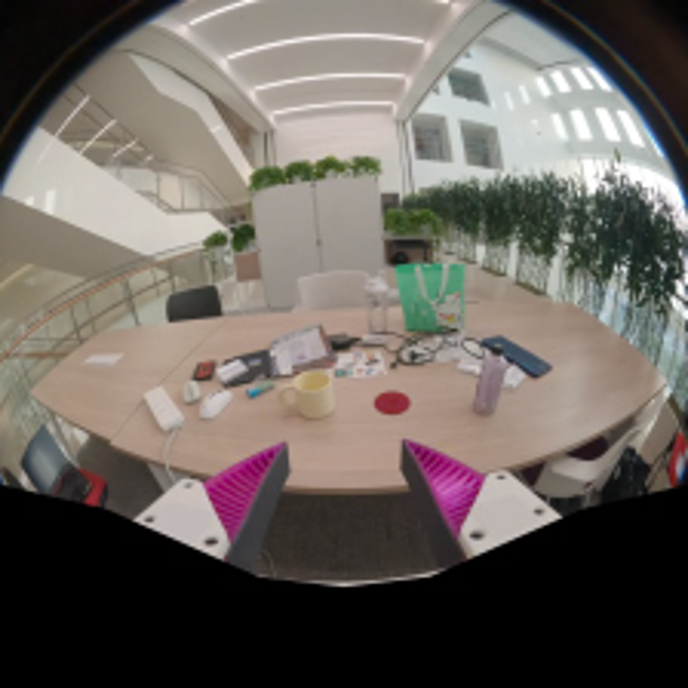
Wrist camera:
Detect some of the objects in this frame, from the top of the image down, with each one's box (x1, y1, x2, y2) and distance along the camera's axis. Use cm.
white cabinet: [252, 178, 384, 307], 297.2 cm
green tote bag: [396, 264, 464, 332], 96.1 cm
white chair: [298, 270, 369, 310], 143.4 cm
clear plastic bottle: [366, 276, 387, 335], 95.3 cm
black cable: [381, 329, 458, 369], 87.5 cm
purple water bottle: [473, 344, 510, 415], 55.7 cm
sticker sheet: [335, 350, 387, 378], 85.4 cm
yellow mug: [280, 372, 335, 421], 59.6 cm
white power strip: [144, 387, 184, 433], 59.1 cm
white computer mouse: [200, 390, 233, 418], 64.5 cm
red round coaster: [375, 393, 412, 415], 65.6 cm
white chair: [458, 470, 562, 559], 6.8 cm

